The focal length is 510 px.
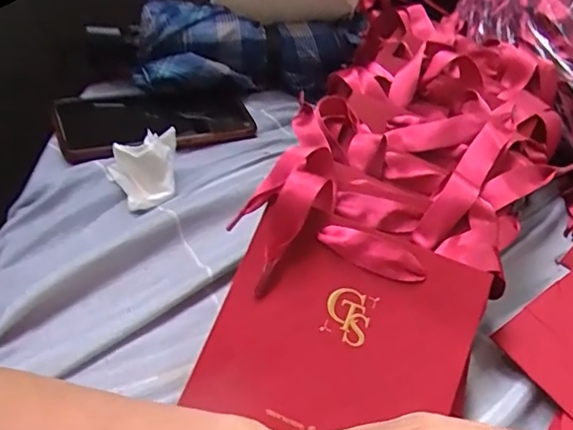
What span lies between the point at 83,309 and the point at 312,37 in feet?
1.119

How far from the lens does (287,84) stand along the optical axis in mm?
538

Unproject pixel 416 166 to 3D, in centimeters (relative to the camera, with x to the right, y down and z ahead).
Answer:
(9.5, -3.5, 36.8)

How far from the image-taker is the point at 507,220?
337mm

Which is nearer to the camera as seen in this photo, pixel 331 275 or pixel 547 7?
pixel 331 275

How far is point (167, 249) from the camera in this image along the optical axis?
0.362 metres

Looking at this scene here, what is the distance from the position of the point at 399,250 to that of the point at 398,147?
0.107 m

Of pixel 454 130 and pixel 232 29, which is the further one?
pixel 232 29

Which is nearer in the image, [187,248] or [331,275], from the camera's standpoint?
[331,275]

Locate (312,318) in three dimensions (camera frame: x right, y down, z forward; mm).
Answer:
(15, 60, 297)

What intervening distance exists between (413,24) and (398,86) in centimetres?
9.8

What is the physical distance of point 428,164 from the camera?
37.0 centimetres

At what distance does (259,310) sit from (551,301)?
0.204 meters

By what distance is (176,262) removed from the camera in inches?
13.97

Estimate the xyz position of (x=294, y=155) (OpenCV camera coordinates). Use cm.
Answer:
(0.5, -3.7, 31.7)

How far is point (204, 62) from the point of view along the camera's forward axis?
484 mm

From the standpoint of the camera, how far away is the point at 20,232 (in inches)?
13.83

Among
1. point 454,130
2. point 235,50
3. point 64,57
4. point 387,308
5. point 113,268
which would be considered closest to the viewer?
point 387,308

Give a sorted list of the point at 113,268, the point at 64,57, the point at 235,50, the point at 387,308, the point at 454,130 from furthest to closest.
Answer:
the point at 235,50 → the point at 64,57 → the point at 454,130 → the point at 113,268 → the point at 387,308

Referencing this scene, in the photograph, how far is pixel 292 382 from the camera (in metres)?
0.294

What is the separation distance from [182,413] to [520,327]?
0.779ft

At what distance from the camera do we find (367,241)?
297 mm

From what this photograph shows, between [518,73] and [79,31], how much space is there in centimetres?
37.7
